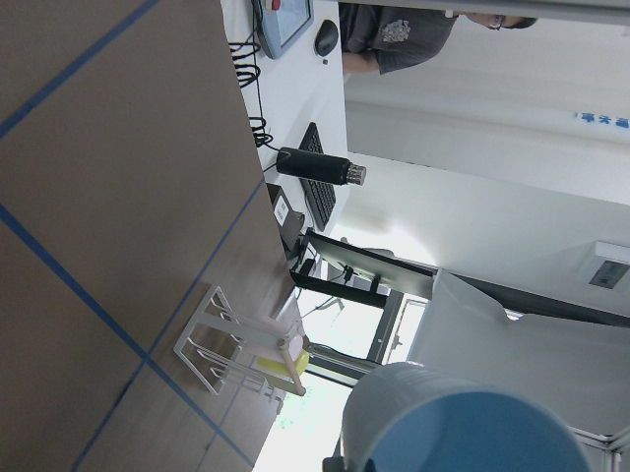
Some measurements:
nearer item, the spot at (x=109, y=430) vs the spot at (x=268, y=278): the spot at (x=109, y=430)
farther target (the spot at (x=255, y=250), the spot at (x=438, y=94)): the spot at (x=438, y=94)
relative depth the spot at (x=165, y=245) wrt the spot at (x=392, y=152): -1.70 metres
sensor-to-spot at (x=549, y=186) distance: 2.23 metres
